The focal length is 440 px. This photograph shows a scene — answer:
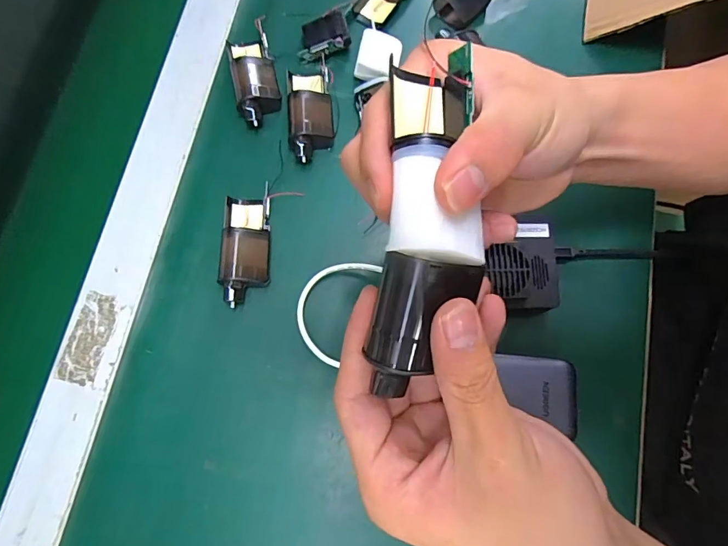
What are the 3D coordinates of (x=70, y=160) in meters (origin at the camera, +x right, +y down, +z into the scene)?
(-0.447, -0.172, 0.662)

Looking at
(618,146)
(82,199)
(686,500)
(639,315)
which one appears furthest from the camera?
(82,199)

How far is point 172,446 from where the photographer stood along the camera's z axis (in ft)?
1.060

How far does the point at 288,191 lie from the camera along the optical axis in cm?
36.5

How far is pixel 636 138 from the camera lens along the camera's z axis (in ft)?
0.743

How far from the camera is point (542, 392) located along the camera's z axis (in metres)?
0.286

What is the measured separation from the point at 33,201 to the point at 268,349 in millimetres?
567

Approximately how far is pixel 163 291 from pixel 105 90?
0.434 m

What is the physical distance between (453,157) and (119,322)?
307 mm

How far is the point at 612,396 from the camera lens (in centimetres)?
33.0

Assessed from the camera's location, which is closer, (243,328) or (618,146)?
(618,146)

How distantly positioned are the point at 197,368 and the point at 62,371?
0.104 m

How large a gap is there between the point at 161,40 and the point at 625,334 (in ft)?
2.078

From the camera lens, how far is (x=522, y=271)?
0.309m

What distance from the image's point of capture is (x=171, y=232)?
1.193 feet

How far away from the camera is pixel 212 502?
0.318m

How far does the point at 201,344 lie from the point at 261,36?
0.904 feet

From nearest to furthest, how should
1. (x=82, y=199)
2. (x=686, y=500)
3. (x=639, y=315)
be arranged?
(x=686, y=500), (x=639, y=315), (x=82, y=199)

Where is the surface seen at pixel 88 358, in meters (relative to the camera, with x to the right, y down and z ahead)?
(-0.213, 0.066, 0.336)

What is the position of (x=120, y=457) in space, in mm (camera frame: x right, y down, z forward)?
(-178, 135, 320)

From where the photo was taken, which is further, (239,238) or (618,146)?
(239,238)

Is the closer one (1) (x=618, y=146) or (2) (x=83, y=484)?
(1) (x=618, y=146)

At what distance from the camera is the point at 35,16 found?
543 mm
